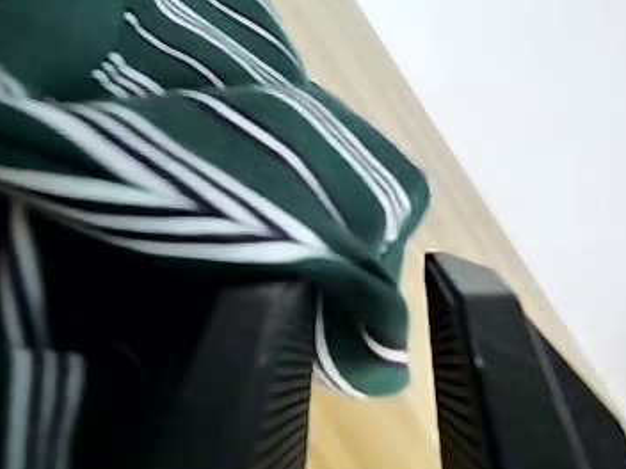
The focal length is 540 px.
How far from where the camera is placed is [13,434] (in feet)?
0.317

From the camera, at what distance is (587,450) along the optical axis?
2.37 inches

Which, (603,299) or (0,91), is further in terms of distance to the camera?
(603,299)

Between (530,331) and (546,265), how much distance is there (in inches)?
23.64

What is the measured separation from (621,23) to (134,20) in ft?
1.776

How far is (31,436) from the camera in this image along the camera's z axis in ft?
0.320

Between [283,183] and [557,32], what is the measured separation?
568 millimetres

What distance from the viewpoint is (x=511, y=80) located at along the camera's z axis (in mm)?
591

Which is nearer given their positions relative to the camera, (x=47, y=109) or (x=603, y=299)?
(x=47, y=109)

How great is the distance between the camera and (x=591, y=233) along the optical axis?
0.600 meters

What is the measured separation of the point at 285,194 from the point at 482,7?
1.861ft

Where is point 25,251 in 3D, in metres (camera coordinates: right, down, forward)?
(-0.058, 0.003, 0.110)

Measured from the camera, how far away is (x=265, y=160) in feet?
0.349

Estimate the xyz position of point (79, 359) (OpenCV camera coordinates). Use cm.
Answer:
(-4.5, 2.4, 10.5)

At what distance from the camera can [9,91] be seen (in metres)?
0.108

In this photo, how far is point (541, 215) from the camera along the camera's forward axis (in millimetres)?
613

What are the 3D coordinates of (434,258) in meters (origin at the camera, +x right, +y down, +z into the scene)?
(0.020, 0.004, 0.090)

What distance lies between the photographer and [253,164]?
105mm

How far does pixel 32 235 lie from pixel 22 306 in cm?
1.5
